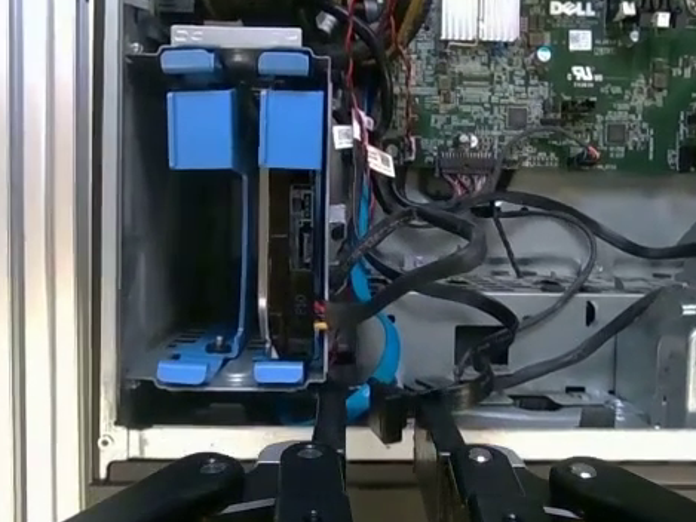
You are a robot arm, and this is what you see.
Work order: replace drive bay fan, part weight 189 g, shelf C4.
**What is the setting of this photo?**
Inside an open computer case

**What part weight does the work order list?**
189 g

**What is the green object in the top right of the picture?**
It is a computer circuit board.

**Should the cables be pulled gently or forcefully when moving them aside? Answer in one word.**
Gently

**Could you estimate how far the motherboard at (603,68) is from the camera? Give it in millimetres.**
335 mm.

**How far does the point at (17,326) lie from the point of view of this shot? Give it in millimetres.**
337 mm.

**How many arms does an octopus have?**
Eight arms

